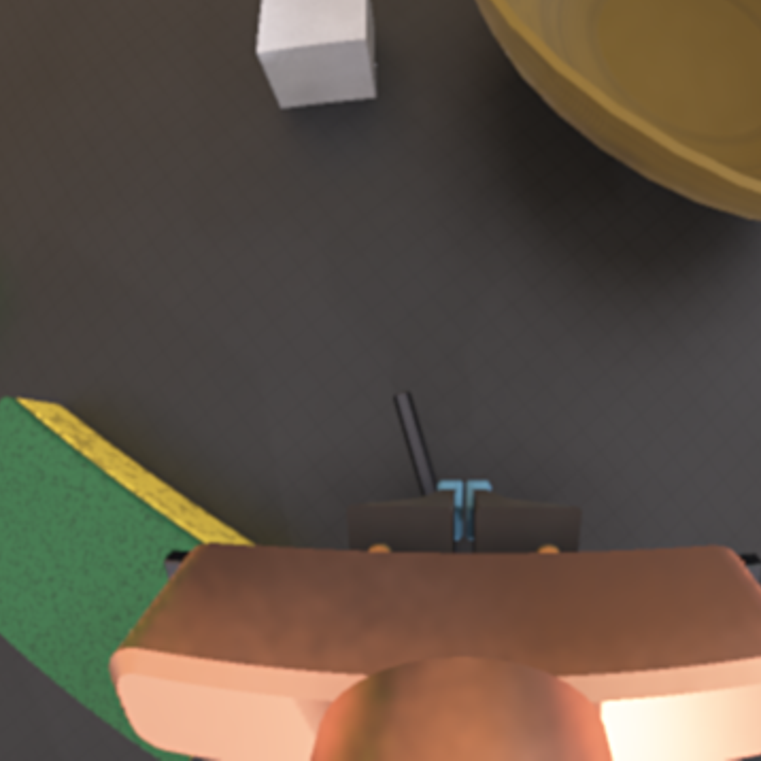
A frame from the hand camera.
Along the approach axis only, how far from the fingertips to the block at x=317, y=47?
29mm
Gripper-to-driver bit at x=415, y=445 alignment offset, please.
14mm to the left, 11mm up
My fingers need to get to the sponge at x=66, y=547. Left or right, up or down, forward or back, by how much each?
112mm to the left, 8mm down, 29mm back
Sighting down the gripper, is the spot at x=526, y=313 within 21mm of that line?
no
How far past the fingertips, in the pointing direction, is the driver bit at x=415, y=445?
12mm
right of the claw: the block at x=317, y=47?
no
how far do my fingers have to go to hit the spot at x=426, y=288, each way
12mm to the left, 54mm up, 35mm forward
